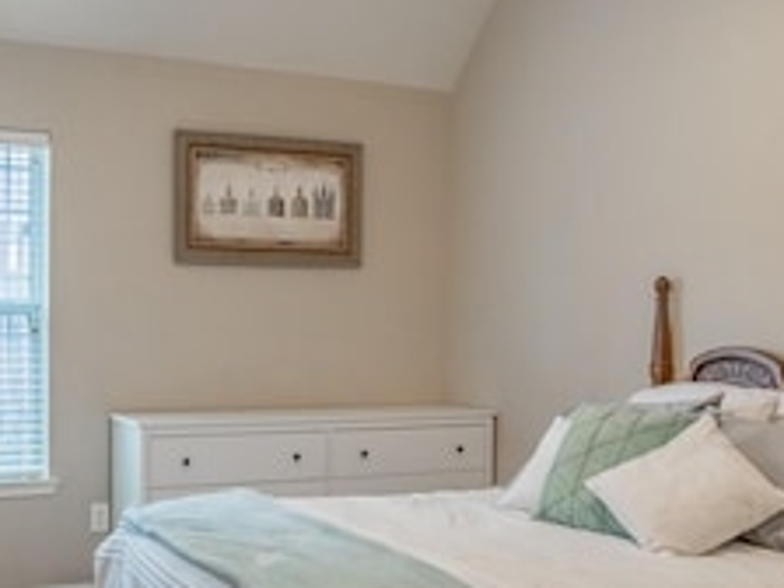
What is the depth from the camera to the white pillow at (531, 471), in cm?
323.2
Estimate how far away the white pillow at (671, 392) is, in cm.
343.6
